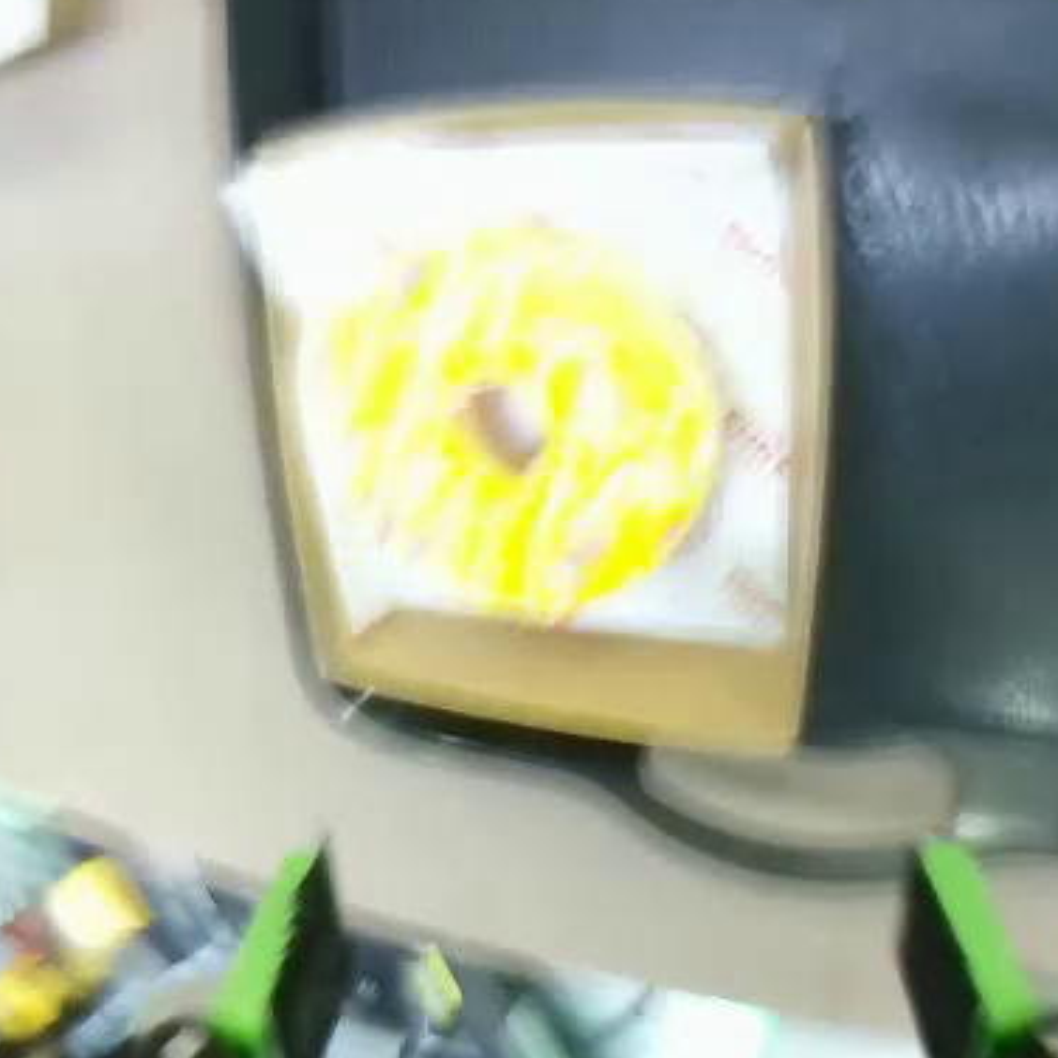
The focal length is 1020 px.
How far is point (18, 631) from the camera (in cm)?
39.5
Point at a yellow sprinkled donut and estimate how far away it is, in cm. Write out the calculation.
Location: (527, 398)
Opposite edges: (411, 262), (644, 573)
Apparent span = sqrt((644 - 411)**2 + (573 - 262)**2) = 389 px
True span ~ 9.0 cm
Distance = focal length * true span / apparent span = 1020 * 9.0 / 389 = 23.6 cm
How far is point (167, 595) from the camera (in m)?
0.351
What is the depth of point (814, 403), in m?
0.210
